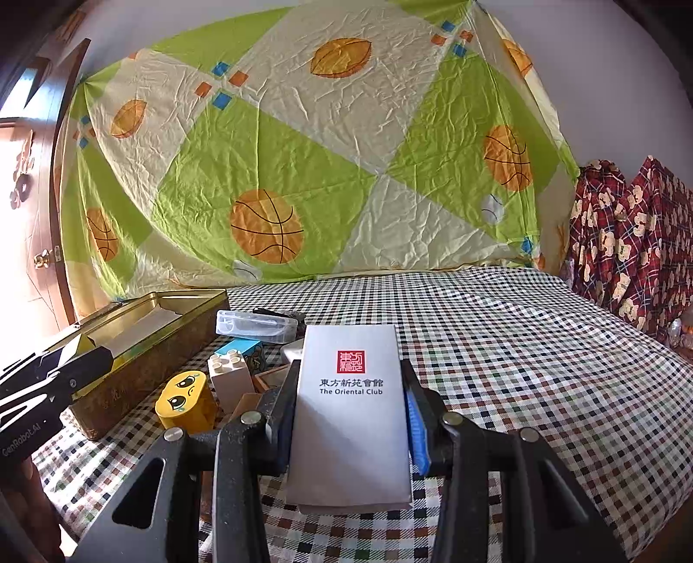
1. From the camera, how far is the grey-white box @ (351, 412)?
That's 87 mm.
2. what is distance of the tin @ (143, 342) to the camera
About 202 mm.
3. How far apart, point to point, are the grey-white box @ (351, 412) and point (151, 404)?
I get 213 mm.
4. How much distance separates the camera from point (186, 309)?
That's 394 mm.
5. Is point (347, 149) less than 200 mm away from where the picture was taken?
no
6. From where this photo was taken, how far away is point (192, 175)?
Maybe 454 mm.
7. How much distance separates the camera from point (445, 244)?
Maybe 519 mm.
